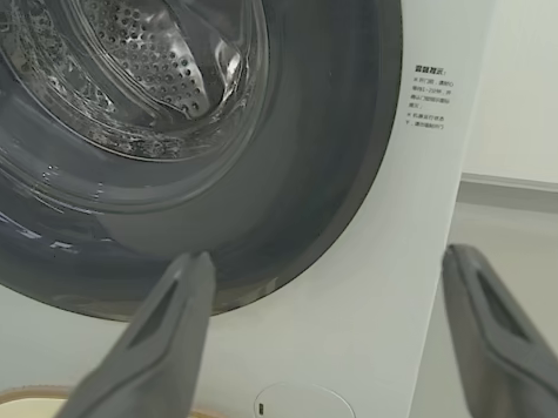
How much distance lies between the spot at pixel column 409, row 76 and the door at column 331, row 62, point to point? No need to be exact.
It's about 0.06 m.

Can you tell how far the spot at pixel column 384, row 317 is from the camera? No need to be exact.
The camera is 0.53 m from the spot at pixel column 384, row 317.

